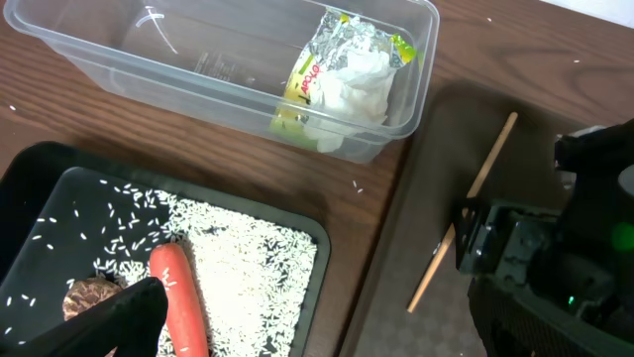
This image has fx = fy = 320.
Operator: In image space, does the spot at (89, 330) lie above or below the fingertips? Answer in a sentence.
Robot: The spot at (89, 330) appears below the fingertips in the image.
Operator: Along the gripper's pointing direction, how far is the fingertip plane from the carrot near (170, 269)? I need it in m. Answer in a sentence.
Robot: Ignoring sideways offset, the carrot near (170, 269) is ahead of the fingertips along the approach axis by 0.127 metres.
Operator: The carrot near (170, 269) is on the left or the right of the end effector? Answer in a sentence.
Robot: In the photo, the carrot near (170, 269) is found to the left of the gripper.
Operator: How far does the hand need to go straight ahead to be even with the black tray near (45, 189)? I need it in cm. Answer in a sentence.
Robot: Along where the gripper points, the separation between its tips and the black tray near (45, 189) is 18.1 centimetres.
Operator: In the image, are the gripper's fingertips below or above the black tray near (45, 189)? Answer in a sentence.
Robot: In the image, the gripper's fingertips are below the black tray near (45, 189).
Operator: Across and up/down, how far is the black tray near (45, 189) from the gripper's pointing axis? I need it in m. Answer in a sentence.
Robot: The in-plane displacement from the gripper axis to the black tray near (45, 189) amounts to 0.246 metres to the left and 0.062 metres down.
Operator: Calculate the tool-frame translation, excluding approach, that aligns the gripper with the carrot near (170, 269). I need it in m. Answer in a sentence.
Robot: The sideways and vertical offset from the gripper's axis to the carrot near (170, 269) is 0.118 metres to the left and 0.105 metres down.
